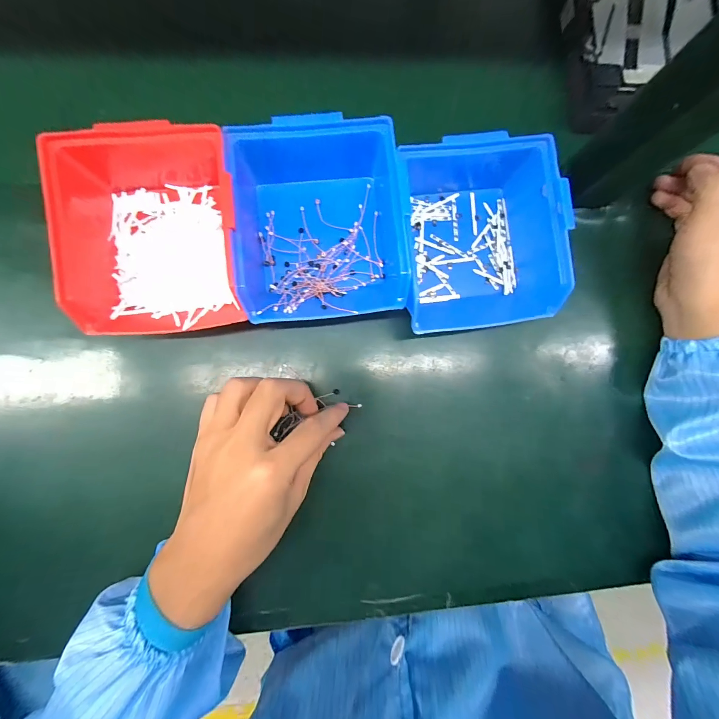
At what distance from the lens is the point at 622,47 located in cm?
31.2

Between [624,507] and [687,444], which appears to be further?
[624,507]

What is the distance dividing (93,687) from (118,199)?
1.124 feet

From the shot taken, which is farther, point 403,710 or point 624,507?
point 624,507

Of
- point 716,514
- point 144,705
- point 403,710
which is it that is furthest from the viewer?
point 716,514

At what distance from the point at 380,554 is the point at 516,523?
12.9 centimetres

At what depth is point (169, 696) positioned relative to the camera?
20.0cm

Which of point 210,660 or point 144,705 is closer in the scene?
point 144,705

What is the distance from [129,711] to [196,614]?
6.5 cm

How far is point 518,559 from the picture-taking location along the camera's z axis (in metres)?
0.297

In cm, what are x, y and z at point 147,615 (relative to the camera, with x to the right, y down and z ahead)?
(-13.2, 16.0, 20.3)

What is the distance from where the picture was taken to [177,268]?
277 millimetres

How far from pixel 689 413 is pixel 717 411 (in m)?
0.017

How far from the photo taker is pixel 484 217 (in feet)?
0.987

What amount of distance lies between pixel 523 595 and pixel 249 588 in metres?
0.244

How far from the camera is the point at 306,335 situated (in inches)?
11.47

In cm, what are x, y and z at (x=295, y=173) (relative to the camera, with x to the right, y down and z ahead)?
(-5.5, -16.0, 27.9)

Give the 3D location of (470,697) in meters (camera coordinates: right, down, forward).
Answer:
(0.079, 0.241, 0.232)

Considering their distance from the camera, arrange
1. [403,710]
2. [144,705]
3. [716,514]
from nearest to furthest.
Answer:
[144,705]
[403,710]
[716,514]

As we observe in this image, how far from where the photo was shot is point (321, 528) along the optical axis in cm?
30.0

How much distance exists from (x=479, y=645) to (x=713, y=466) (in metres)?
0.241

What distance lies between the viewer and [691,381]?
26.9 cm

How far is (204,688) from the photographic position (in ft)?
0.725
